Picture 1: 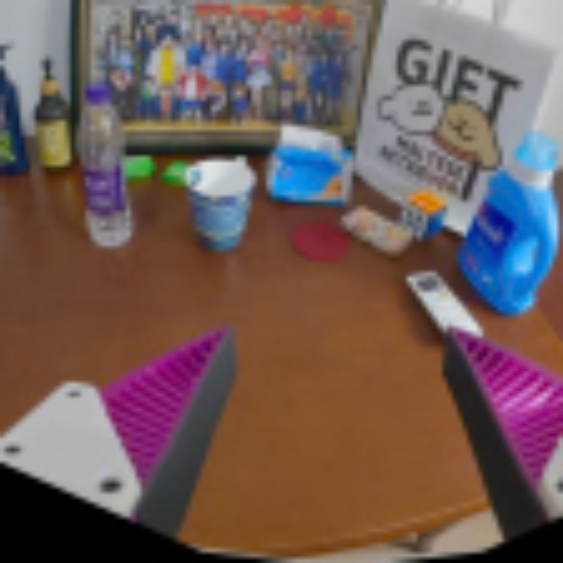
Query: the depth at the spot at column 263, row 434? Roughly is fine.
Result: Around 43 cm.
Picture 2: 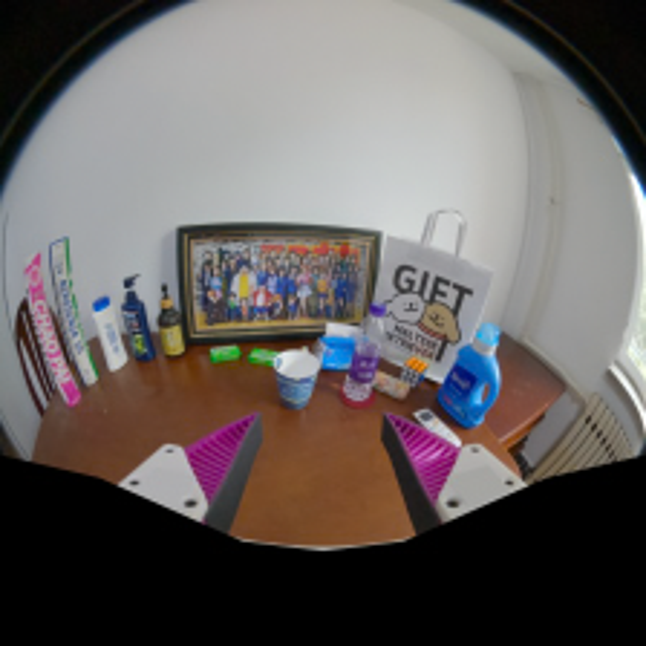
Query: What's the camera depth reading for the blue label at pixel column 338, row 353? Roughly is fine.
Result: Around 65 cm.
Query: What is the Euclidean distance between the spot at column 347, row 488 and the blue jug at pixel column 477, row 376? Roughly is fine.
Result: 35 cm
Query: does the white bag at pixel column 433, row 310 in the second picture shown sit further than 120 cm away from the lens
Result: no
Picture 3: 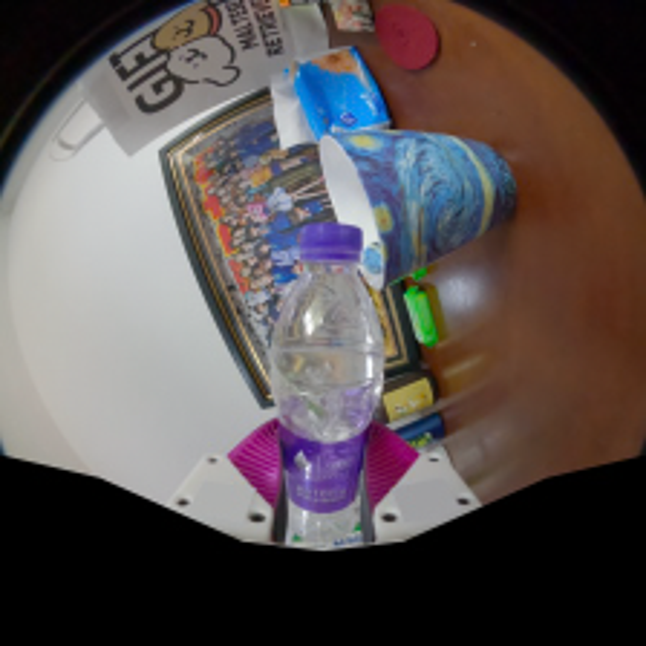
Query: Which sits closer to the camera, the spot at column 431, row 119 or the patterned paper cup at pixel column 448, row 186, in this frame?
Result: The patterned paper cup at pixel column 448, row 186 is nearer the lens.
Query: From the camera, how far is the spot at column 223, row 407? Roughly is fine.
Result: About 58 cm.
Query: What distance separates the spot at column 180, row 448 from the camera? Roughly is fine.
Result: I'd estimate 62 cm.
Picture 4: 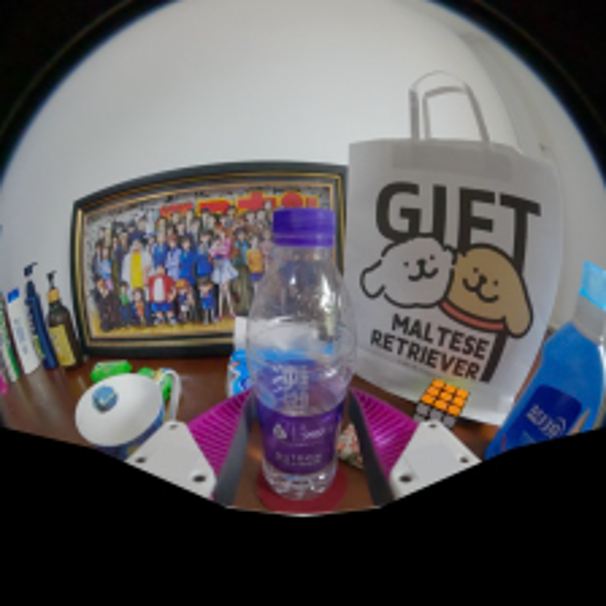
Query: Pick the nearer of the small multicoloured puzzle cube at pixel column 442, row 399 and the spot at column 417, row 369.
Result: The small multicoloured puzzle cube at pixel column 442, row 399 is closer to the camera.
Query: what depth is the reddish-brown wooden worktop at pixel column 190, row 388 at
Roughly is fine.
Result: Looks like 32 cm.
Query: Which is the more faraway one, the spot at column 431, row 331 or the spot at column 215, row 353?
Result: It would be the spot at column 215, row 353.
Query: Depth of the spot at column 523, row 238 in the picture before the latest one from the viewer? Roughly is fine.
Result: Roughly 12 cm.
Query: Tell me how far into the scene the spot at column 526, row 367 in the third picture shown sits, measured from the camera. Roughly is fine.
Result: About 15 cm from the camera.
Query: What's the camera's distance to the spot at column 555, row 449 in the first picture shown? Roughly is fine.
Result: Looks like 8 cm.
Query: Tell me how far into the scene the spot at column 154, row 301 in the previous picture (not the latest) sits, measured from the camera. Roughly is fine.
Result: Around 48 cm.
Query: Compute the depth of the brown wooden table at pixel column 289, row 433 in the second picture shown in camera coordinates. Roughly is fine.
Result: Approximately 46 cm.
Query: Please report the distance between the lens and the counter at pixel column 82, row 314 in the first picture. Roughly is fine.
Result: 51 cm from the camera.
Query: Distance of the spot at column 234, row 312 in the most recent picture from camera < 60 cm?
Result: yes
